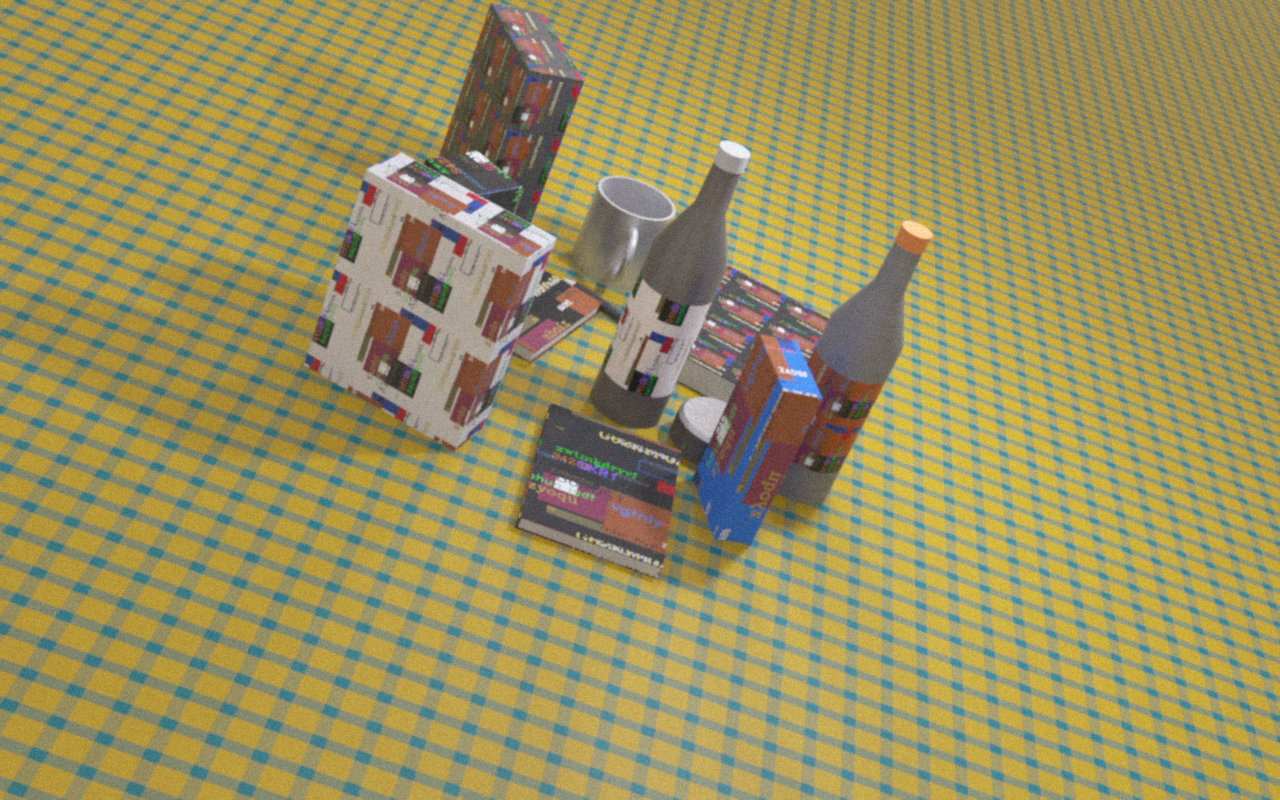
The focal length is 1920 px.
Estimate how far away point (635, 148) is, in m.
2.456
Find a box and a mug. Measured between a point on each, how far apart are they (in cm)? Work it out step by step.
Box: at (427, 300), depth ≈ 171.4 cm
Mug: at (620, 231), depth ≈ 209.4 cm
Difference in the image plane ≈ 19.3 cm
Depth difference = 209.4 - 171.4 = 38.0 cm
Straight-line distance = sqrt(difference in the image plane^2 + depth difference^2) = sqrt(19.3^2 + 38.0^2) = 42.6 cm
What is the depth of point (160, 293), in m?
1.808
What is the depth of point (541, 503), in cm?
172.6
